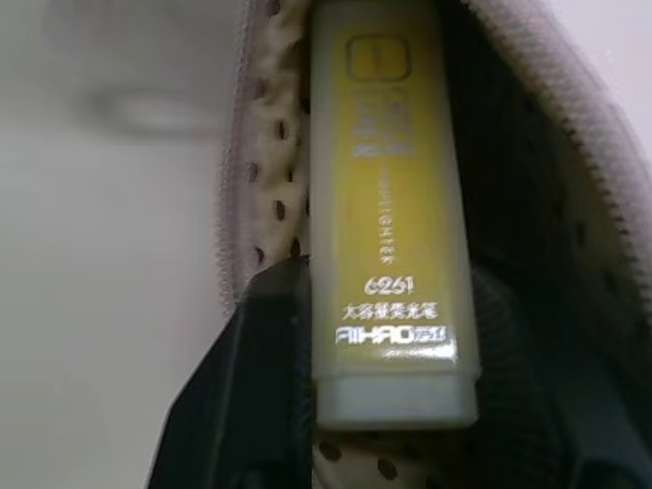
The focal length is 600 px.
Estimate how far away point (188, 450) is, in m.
0.061
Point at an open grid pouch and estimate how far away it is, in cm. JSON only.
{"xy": [601, 158], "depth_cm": 6.9}
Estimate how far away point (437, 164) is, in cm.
8.8
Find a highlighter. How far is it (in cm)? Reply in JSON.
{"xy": [392, 203], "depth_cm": 8.6}
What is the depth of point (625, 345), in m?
0.074
